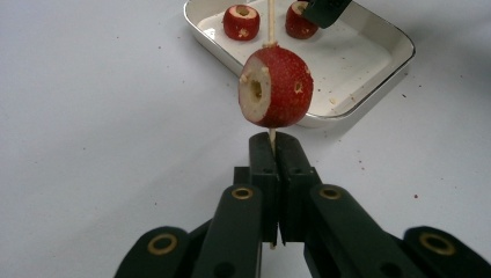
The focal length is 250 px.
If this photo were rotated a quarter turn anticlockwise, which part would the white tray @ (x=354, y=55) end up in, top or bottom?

top

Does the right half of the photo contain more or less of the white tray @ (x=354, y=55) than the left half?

more

